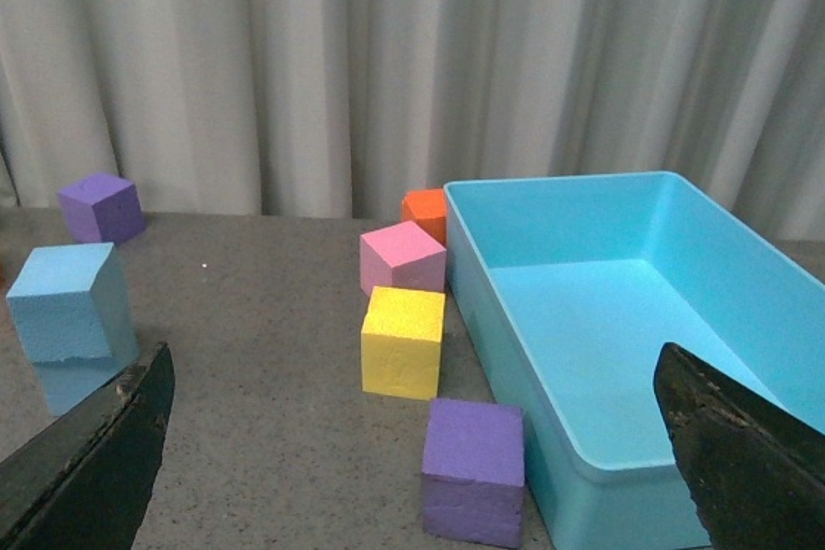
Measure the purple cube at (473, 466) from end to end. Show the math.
Actual size: about 8.0 cm
Edge pixels: (468, 540), (478, 403)
Size in pixels = sqrt((478 - 468)^2 + (540 - 403)^2) = 137 px
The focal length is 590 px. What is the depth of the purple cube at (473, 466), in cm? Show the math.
Depth = focal length * actual size / size in pixels = 590 * 8.0 / 137 = 34.5 cm
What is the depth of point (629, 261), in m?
0.618
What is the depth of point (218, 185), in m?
0.700
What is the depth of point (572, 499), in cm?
31.6
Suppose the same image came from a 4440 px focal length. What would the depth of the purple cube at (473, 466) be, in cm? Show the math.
Depth = focal length * actual size / size in pixels = 4440 * 8.0 / 137 = 259.3 cm
